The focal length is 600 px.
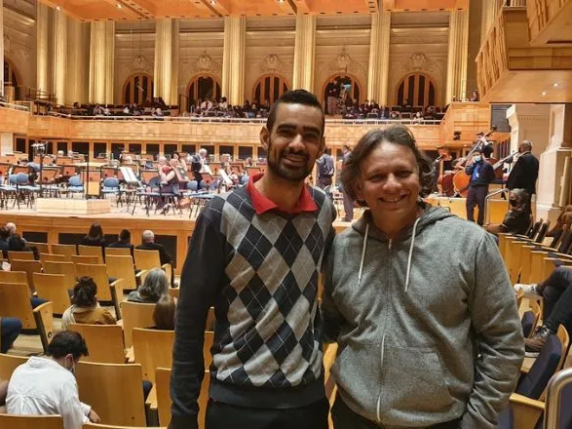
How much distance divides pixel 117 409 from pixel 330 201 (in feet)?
6.41

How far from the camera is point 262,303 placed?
1.59 meters

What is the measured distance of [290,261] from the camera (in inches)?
63.2

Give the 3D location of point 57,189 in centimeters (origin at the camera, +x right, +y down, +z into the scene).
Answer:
(-513, -56, 1348)

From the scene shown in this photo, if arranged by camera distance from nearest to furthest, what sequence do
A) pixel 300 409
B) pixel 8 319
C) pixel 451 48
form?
pixel 300 409
pixel 8 319
pixel 451 48

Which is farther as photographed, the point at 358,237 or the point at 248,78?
the point at 248,78

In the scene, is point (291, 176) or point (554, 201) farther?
point (554, 201)

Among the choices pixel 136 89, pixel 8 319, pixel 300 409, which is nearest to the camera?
pixel 300 409

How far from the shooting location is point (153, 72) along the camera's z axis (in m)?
28.2

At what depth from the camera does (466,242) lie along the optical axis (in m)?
1.46

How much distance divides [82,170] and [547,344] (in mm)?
12523

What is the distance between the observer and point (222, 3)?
25.0 metres

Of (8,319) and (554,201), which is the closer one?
(8,319)

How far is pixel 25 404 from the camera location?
8.80 feet

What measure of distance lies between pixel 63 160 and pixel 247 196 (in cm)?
1432

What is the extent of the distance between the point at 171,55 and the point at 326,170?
728 inches

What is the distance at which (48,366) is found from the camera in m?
2.81

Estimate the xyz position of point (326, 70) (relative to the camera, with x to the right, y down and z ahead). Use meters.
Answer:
(1.80, -6.34, 26.64)

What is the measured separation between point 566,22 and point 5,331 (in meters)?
5.65

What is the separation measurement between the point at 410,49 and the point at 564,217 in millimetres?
19775

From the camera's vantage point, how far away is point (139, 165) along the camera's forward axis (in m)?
14.7

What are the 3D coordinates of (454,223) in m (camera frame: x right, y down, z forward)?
(0.42, 0.02, 1.50)

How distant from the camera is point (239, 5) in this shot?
25.4m
